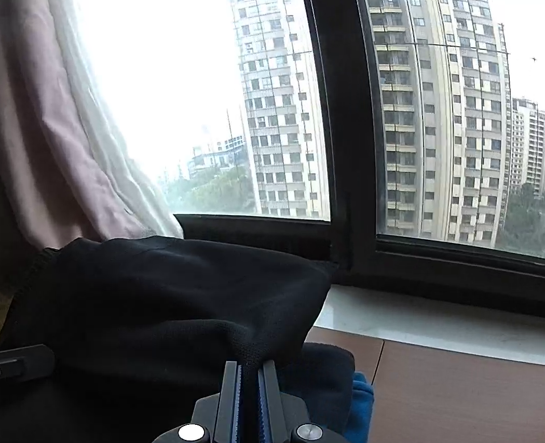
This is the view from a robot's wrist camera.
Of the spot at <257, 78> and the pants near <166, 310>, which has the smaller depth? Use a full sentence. Of the spot at <257, 78> and the pants near <166, 310>, the camera is closer to the pants near <166, 310>.
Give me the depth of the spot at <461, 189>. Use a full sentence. The distance from the camera to the spot at <461, 189> is 47.6cm.
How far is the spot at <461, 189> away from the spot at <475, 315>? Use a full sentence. distance from the spot at <461, 189> to the spot at <475, 315> is roughly 20.9cm
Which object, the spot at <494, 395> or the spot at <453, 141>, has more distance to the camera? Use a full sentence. Of the spot at <494, 395> and the spot at <453, 141>, the more distant from the viewpoint is the spot at <453, 141>.
